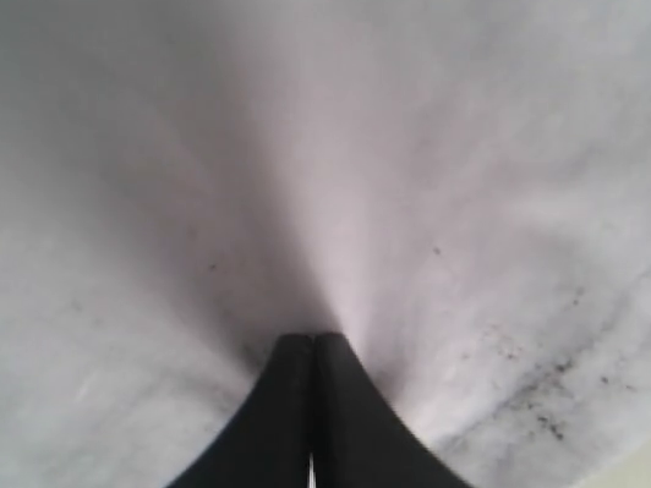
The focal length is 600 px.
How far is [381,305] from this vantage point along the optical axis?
0.421 feet

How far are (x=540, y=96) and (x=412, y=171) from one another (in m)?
0.029

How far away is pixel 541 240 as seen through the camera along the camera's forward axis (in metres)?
0.130

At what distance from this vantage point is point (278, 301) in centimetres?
11.9

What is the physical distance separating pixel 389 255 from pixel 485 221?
0.071ft

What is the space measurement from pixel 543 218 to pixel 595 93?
2.7 cm

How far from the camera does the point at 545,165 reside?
12.5 cm

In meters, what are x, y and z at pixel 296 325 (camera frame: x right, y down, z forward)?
(-0.006, 0.017, 0.123)

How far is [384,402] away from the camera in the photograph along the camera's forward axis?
92 mm

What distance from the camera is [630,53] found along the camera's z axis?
117 mm

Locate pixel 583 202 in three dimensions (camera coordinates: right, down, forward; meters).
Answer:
(0.054, -0.009, 0.129)

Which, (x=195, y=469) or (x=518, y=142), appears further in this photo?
(x=518, y=142)

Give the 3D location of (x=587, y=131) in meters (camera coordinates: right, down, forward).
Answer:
(0.053, -0.023, 0.124)

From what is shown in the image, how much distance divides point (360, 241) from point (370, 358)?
2.8 cm

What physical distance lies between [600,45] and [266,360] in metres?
0.090

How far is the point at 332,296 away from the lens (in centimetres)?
12.3

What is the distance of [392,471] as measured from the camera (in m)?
0.074

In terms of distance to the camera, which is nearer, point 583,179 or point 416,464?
point 416,464

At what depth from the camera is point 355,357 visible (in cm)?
10.8

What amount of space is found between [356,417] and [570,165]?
73mm

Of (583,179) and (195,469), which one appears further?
(583,179)
